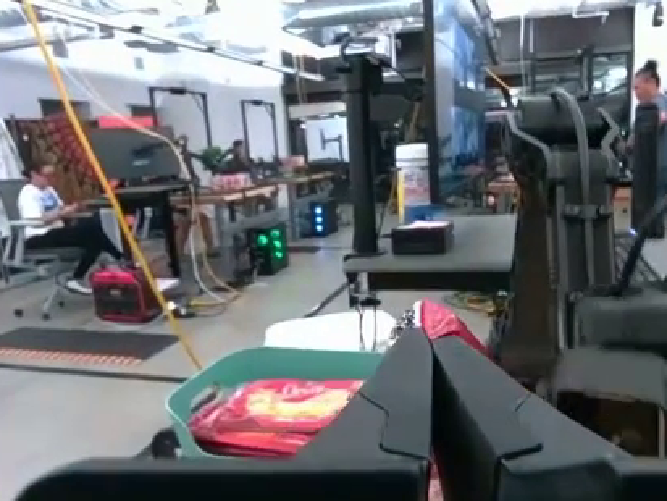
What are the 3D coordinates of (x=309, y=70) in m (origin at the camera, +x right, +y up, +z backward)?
(-0.247, 1.949, -5.789)

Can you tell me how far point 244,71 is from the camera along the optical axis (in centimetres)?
582.9

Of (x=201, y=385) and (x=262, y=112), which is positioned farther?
(x=262, y=112)

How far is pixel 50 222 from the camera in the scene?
4.415 metres

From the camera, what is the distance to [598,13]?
5.050 m

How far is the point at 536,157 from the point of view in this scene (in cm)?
38.8

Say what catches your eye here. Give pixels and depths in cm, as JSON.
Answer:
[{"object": "person", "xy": [39, 209], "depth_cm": 444.6}]

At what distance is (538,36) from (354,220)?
5.016 meters

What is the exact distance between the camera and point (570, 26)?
16.895ft

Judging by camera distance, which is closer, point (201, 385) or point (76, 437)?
point (201, 385)

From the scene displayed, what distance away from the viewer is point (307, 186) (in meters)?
5.820

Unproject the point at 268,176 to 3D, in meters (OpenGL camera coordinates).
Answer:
(-0.648, 0.752, -5.503)

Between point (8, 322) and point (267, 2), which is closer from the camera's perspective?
point (8, 322)

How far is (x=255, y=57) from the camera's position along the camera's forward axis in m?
5.628

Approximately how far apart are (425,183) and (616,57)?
16.655 feet

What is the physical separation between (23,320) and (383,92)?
13.678 ft

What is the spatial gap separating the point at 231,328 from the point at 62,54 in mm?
3742

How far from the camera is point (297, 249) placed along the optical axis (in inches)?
227.38
